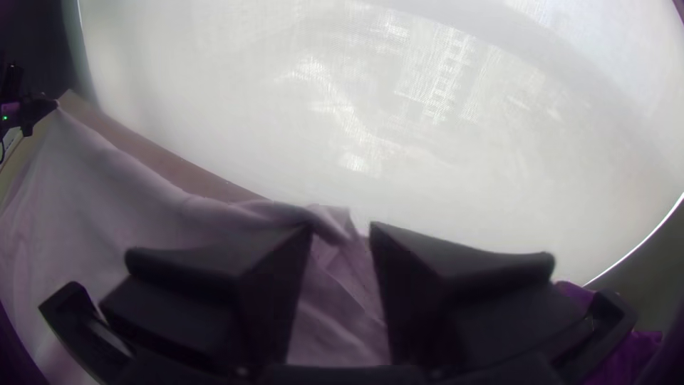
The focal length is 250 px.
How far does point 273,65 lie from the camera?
1.192 ft

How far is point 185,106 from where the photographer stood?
0.478 m

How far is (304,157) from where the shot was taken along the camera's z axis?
44.8cm

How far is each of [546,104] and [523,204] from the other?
0.626 ft

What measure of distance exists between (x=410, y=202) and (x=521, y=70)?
292mm

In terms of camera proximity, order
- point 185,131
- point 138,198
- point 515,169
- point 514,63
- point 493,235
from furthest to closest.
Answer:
1. point 185,131
2. point 493,235
3. point 515,169
4. point 514,63
5. point 138,198

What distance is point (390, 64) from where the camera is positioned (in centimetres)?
31.0

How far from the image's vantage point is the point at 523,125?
0.922 feet

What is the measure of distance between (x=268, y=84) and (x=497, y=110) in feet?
1.188

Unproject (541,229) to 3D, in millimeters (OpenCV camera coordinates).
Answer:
(398, 133, 356)

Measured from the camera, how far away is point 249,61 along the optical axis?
0.371 metres

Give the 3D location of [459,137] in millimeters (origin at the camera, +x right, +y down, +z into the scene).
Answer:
(173, -39, 333)

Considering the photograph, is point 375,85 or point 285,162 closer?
point 375,85

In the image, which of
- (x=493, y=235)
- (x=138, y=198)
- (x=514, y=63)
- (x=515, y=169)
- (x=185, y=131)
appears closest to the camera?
(x=138, y=198)

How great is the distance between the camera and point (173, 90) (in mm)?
464

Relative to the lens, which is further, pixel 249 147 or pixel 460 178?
pixel 249 147

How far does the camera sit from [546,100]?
244mm

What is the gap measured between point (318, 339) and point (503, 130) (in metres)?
0.344

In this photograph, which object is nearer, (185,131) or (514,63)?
(514,63)

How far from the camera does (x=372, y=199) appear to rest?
447mm

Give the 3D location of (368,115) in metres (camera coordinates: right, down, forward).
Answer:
(0.038, -0.073, 0.365)

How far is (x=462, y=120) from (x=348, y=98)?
0.172 metres

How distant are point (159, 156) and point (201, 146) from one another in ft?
1.188
